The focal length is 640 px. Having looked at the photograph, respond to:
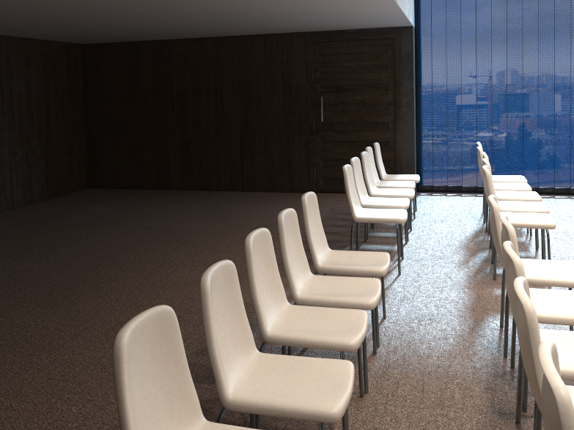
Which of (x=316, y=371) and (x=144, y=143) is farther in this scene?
(x=144, y=143)

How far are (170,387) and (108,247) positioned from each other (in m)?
4.78

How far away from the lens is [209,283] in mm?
2441

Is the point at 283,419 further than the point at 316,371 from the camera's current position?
Yes

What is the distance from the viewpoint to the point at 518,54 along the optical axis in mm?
9023

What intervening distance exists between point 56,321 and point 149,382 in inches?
110

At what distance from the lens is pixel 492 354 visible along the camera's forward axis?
400 cm

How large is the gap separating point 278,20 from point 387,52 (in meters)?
2.19

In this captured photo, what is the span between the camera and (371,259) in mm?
4339

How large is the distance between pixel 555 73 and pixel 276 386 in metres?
7.84

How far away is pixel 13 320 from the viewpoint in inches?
182

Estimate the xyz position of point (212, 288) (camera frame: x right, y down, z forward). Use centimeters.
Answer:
(-29, 28, 255)

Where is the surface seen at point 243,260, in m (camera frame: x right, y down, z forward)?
(-0.42, 0.42, 6.13)

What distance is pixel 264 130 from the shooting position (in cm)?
990

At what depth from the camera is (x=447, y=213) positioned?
8.18 m

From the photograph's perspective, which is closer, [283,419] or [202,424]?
[202,424]

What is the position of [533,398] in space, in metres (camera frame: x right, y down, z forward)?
(1.23, 0.91, 3.45)

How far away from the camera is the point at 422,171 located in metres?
9.65

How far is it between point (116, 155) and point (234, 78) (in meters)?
2.47

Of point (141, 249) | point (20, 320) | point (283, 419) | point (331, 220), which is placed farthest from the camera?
point (331, 220)

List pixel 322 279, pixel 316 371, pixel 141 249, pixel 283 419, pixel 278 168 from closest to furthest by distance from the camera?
pixel 316 371 → pixel 283 419 → pixel 322 279 → pixel 141 249 → pixel 278 168

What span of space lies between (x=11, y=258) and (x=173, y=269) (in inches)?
69.1

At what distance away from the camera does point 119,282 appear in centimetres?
549
